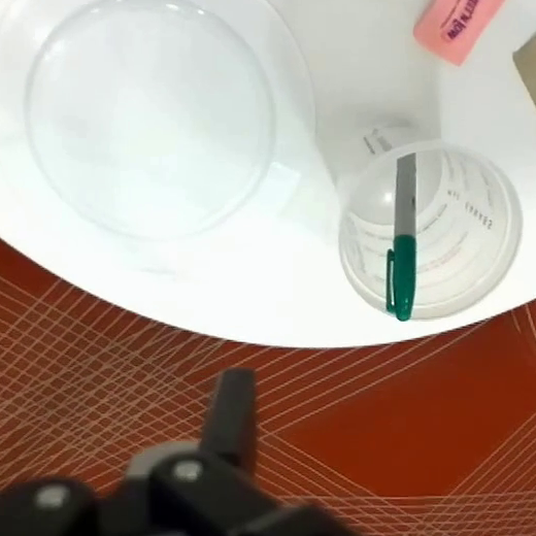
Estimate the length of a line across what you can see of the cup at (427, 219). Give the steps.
Actual span ≈ 12.3 cm
Endpoints: (411, 124), (445, 317)
Apparent span = √((445 - 411)² + (317 - 124)²) = 196 px
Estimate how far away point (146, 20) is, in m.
0.420
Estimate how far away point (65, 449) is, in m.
0.840
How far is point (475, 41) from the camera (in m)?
0.451
